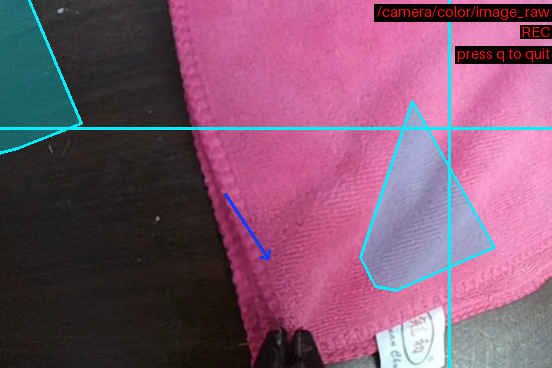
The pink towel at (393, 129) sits 7.4 centimetres from the gripper's fingertips.
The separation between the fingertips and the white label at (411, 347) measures 4.2 centimetres.
